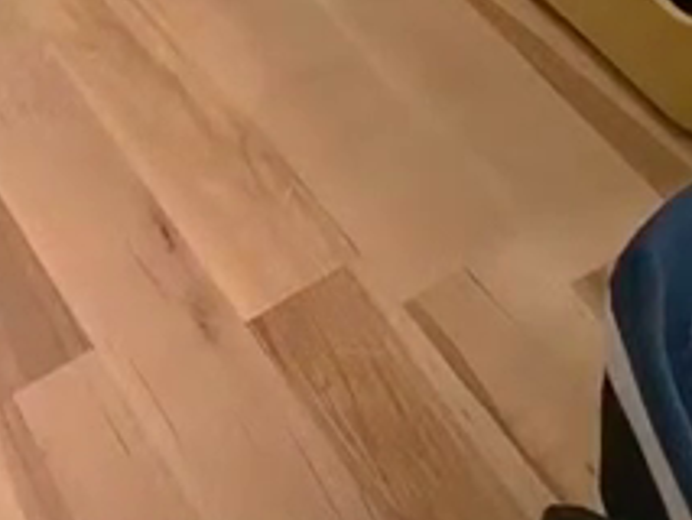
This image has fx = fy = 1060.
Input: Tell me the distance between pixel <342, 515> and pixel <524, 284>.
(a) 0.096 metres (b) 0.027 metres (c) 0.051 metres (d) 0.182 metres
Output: (a) 0.096 metres
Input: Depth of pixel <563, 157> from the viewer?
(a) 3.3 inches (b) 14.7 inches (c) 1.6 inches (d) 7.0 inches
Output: (b) 14.7 inches
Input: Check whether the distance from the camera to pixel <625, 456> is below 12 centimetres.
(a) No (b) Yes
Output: (a) No
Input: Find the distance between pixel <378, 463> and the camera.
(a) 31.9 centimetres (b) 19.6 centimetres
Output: (a) 31.9 centimetres
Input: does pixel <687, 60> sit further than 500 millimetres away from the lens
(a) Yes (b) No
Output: (b) No
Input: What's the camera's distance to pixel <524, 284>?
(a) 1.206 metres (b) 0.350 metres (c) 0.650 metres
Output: (b) 0.350 metres
